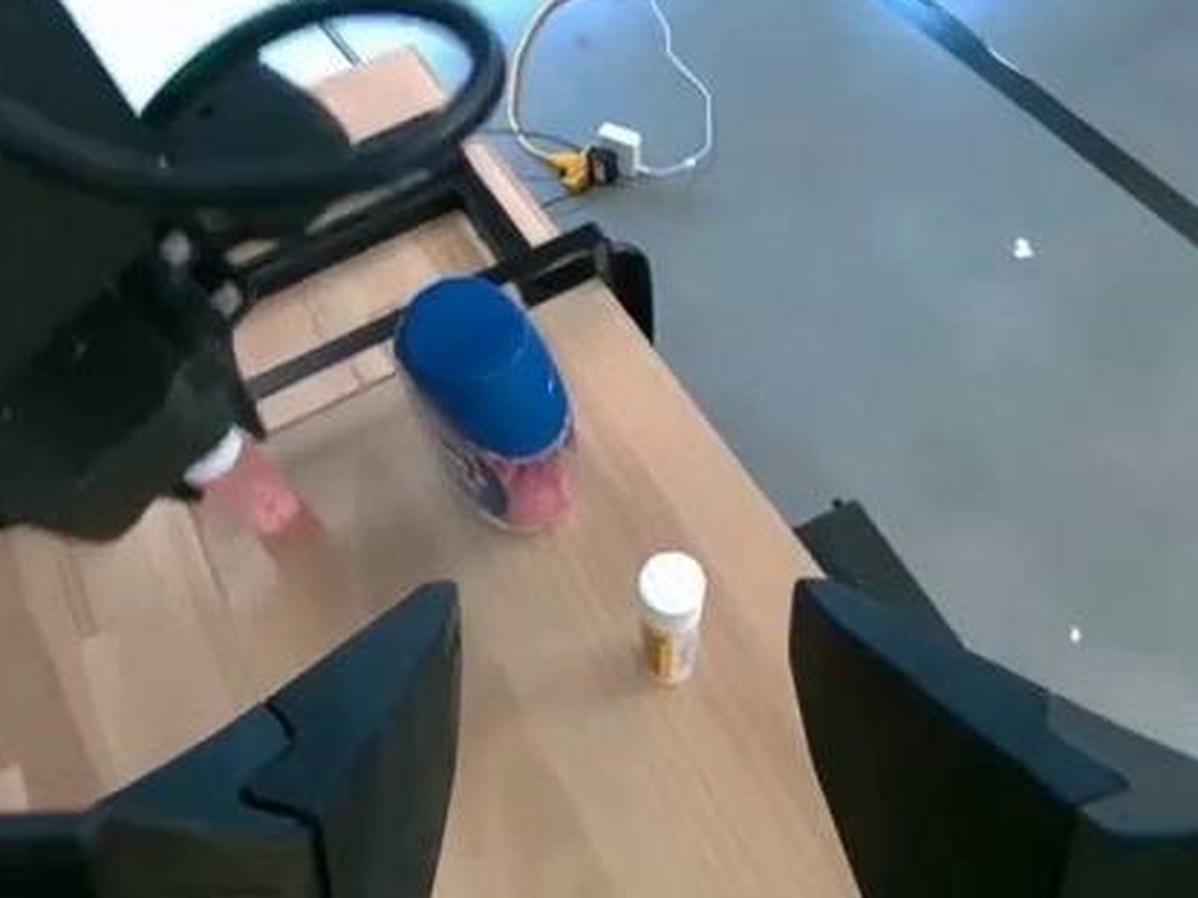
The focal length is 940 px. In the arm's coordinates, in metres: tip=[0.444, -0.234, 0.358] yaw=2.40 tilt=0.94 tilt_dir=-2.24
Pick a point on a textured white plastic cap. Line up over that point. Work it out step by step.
Textured white plastic cap: at (671, 581)
Spot straight below the gripper: (657, 889)
Offset right in the picture ≈ 0.009 m
Offset up in the picture ≈ 0.068 m
Picture right, in the arm's axes = (cos(yaw), sin(yaw)) = (cos(2.40), sin(2.40)) = (-0.737, 0.675)
Picture up, in the arm's axes = (-sin(yaw), cos(yaw)) = (-0.675, -0.737)
Move = offset right × picture right + offset up × picture up = 0.009 × (-0.737, 0.675) + 0.068 × (-0.675, -0.737) = (-0.053, -0.044) m
Target = tip + move = (0.444, -0.234) + (-0.053, -0.044) = (0.391, -0.278) m
Distance to move = √((-0.053)² + (-0.044)²) = 0.069 m
Already lined up (within 0.02 m)? 0.069 ≥ 0.02, so no
